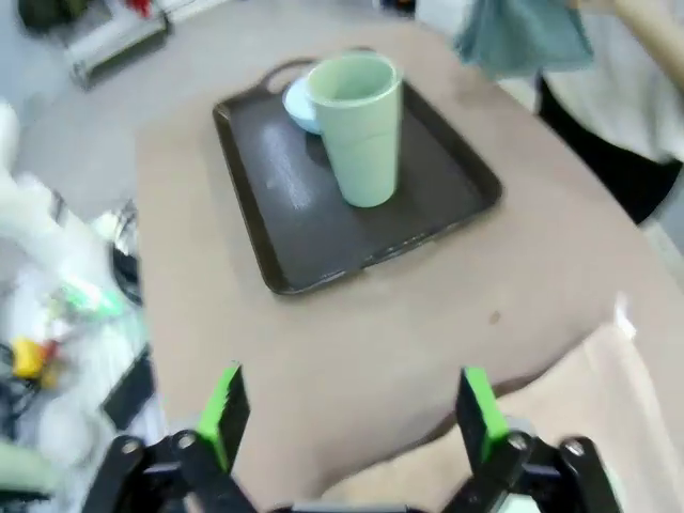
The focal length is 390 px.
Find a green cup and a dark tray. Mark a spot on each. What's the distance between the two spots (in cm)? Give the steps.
Green cup: at (355, 86), depth ≈ 34.9 cm
Dark tray: at (312, 239), depth ≈ 42.9 cm
Offset across the image ≈ 15.3 cm
Depth offset = 42.9 − 34.9 = 8.0 cm
Straight-line distance = √(offset across the image² + depth offset²) = √(15.3² + 8.0²) = 17.3 cm
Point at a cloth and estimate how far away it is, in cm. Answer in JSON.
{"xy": [596, 394], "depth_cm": 29.3}
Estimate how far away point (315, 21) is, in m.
2.402
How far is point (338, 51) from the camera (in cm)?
61.5
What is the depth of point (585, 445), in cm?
8.2
